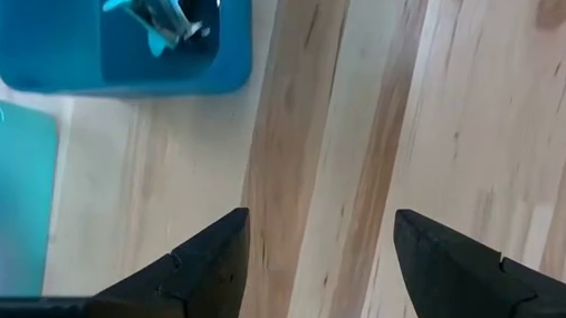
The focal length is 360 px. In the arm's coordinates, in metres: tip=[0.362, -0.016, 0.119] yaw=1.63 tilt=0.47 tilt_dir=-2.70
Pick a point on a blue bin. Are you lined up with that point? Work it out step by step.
Blue bin: at (70, 48)
Spot straight below the gripper: (341, 216)
Error right in the image ≈ -0.166 m
Error up in the image ≈ 0.105 m
Image right, in the arm's axes = (cos(yaw), sin(yaw)) = (cos(1.63), sin(1.63)) = (-0.059, 0.998)
Image up, in the arm's axes = (-sin(yaw), cos(yaw)) = (-0.998, -0.059)
Move = error right · image right + error up · image up = -0.166 · (-0.059, 0.998) + 0.105 · (-0.998, -0.059) = (-0.095, -0.172) m
Goal = tip + move = (0.362, -0.016) + (-0.095, -0.172) = (0.267, -0.188) m
Distance to move = √((-0.095)² + (-0.172)²) = 0.196 m
Lined up (within 0.02 m)? 0.196 ≥ 0.02, so no
